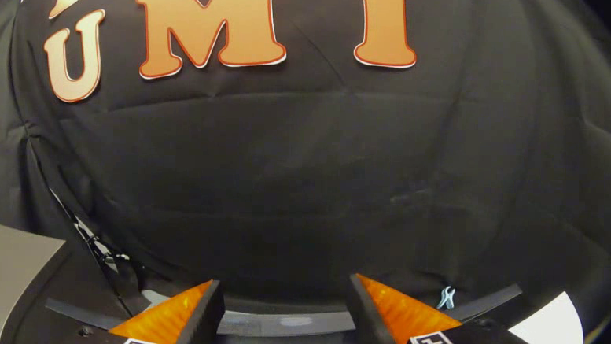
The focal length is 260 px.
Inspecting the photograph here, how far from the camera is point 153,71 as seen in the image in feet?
1.82

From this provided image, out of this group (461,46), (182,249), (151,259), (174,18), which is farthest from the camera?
(151,259)

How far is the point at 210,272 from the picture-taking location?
3.136ft

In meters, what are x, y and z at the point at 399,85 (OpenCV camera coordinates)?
(0.246, -0.259, 0.608)

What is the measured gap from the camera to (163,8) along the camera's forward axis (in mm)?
463

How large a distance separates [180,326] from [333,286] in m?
1.03

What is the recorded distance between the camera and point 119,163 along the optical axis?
69.9 centimetres

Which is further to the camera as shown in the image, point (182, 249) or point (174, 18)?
point (182, 249)

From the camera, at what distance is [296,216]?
79.1 cm

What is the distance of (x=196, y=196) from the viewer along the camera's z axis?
759 mm

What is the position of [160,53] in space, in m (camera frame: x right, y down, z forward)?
(-0.371, -0.365, 0.531)

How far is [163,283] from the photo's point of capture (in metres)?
1.18

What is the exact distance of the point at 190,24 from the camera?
1.644ft

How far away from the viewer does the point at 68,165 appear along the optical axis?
0.73m

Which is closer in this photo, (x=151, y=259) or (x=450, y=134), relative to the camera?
(x=450, y=134)

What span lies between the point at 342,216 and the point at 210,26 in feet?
2.39

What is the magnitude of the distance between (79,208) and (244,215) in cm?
83.7

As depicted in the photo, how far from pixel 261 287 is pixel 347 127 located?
831 millimetres

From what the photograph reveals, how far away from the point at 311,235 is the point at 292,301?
0.48 metres

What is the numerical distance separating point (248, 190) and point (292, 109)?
0.992ft

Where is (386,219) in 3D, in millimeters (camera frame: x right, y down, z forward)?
(269, 175, 808)

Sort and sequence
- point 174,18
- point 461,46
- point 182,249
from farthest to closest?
point 182,249
point 461,46
point 174,18
